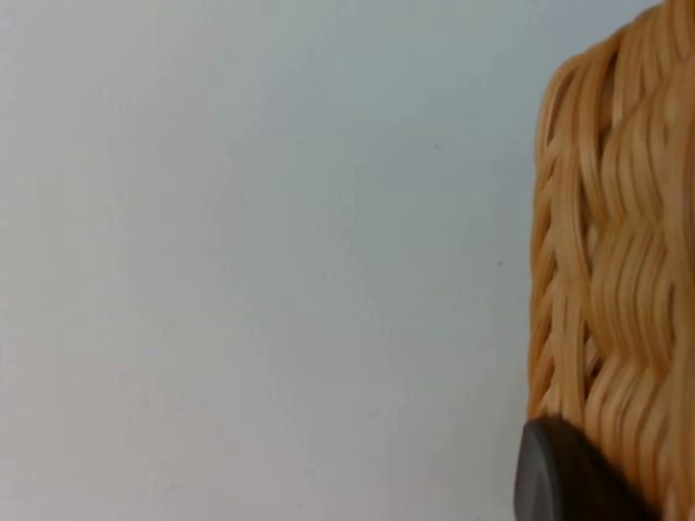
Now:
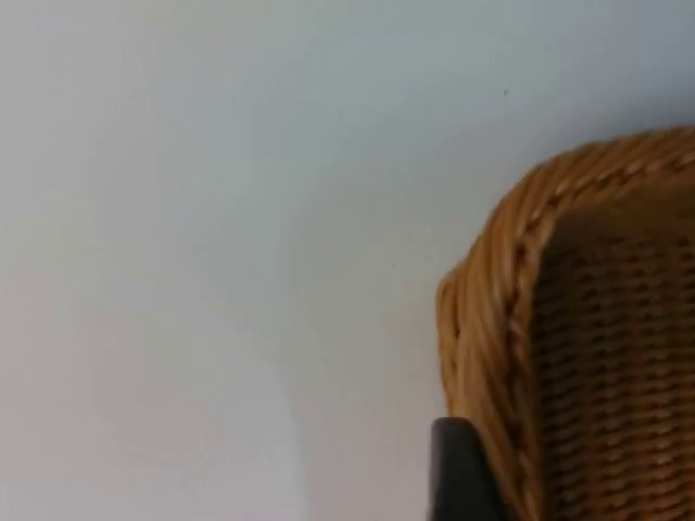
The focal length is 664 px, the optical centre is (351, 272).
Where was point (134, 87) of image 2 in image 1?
[129, 103]
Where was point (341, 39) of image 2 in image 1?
[303, 91]
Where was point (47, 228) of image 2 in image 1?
[37, 205]
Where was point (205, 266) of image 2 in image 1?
[169, 256]
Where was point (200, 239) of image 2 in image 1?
[167, 233]
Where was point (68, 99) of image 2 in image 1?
[73, 105]
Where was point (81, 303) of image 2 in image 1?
[56, 273]
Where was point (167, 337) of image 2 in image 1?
[127, 313]
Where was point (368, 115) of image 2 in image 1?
[321, 152]
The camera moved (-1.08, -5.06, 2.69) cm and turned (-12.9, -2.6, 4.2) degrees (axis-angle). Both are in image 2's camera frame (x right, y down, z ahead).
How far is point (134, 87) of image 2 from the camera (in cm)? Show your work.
In image 1: (129, 103)
Lens distortion: small
Without the rotation = (129, 103) rotated by (12.9, 2.6, -4.2) degrees = (127, -47)
Disparity in y = -47 − 87 = -134 px
Pixels from centre = -47 − 272 = -319 px
Depth = (focal length × move down − pixels from centre × move ahead) / disparity = (664 × (-5.06) − (-319) × 2.69) / (-134) = (-3359.84 − (-858.11)) / (-134) = -2501.73 / (-134) = 18.7 cm
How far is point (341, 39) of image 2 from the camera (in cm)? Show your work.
In image 1: (303, 91)
Lens distortion: small
Without the rotation = (303, 91) rotated by (12.9, 2.6, -4.2) degrees = (310, -79)
Disparity in y = -79 − 39 = -118 px
Pixels from centre = -79 − 272 = -351 px
Depth = (focal length × move down − pixels from centre × move ahead) / disparity = (664 × (-5.06) − (-351) × 2.69) / (-118) = (-3359.84 − (-944.19)) / (-118) = -2415.65 / (-118) = 20.5 cm
